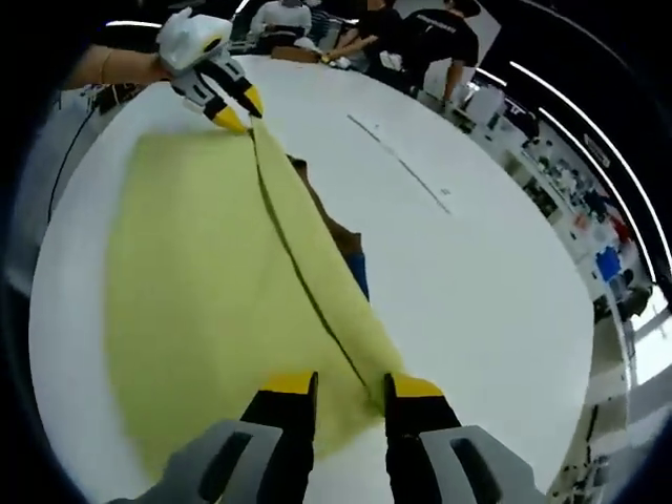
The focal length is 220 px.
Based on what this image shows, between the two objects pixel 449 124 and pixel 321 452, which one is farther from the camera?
pixel 449 124

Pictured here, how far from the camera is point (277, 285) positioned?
0.466 ft

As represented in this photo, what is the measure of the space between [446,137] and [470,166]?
0.170 m

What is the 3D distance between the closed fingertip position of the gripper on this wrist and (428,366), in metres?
0.056

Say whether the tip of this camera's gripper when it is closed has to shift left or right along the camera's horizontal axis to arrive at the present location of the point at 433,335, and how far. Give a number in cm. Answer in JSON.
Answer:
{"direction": "right", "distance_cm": 5.7}

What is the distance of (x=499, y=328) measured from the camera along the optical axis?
0.190 m

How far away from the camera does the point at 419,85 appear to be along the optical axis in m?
0.917

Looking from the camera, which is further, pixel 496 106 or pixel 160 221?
pixel 496 106

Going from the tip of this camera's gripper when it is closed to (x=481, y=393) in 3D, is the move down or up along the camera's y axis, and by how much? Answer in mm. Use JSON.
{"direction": "down", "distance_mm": 52}

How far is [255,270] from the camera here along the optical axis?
142 mm

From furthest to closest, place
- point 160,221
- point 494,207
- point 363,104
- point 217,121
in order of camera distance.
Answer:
point 363,104, point 494,207, point 217,121, point 160,221

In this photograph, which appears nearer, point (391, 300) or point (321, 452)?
point (321, 452)

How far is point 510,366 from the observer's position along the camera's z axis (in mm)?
169

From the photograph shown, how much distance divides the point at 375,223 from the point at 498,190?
16.74 inches

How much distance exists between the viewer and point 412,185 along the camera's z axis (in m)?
0.277

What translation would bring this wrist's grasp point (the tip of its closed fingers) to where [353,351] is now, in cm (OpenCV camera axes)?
(-0.7, -0.5, 0.4)

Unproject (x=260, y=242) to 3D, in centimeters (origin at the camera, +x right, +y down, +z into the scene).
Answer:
(-6.4, -2.1, 15.5)

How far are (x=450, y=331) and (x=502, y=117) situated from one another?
2.382 meters

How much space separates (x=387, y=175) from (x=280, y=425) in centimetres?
28.4

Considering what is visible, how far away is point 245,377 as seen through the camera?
107 millimetres

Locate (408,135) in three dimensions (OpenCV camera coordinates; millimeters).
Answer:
(133, -288, 402)

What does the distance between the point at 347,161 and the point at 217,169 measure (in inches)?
6.20

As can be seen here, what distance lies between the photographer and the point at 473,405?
0.452 feet

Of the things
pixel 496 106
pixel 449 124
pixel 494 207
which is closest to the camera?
pixel 494 207

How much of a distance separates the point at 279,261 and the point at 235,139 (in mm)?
193

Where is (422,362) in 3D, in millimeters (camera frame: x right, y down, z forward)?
(56, 69, 148)

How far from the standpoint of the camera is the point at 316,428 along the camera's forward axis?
4.08 inches
